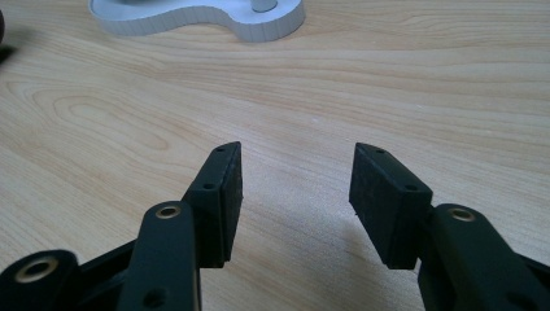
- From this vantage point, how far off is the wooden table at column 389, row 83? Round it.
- 0.16m.
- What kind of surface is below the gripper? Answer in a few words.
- A light wood-grain surface
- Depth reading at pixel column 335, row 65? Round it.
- 0.18m.
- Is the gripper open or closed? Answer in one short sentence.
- The gripper is open.
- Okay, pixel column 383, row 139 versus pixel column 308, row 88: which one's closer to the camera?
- Pixel column 383, row 139.
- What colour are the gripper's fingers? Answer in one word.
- Black
